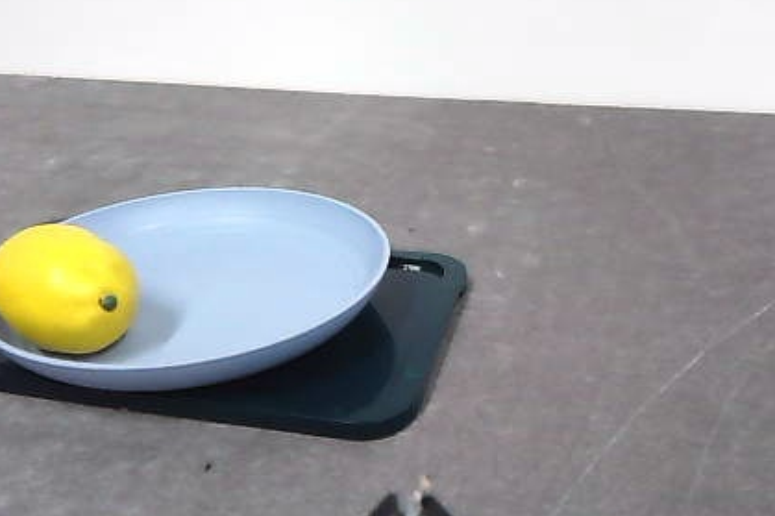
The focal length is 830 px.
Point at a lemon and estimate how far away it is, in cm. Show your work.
Location: (63, 287)
Edge pixels: (1, 245), (127, 330)
Apparent span = √((127 − 1)² + (330 − 245)²) = 152 px
Real span ≈ 6.6 cm
Distance from the camera = focal length × real span ÷ apparent span = 830 × 6.6 ÷ 152 = 36.0 cm
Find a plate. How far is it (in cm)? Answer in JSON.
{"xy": [256, 274], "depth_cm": 45.0}
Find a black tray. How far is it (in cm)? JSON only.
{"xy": [354, 389], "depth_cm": 36.6}
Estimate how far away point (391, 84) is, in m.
0.770
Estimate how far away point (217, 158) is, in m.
0.635
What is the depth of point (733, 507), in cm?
30.9
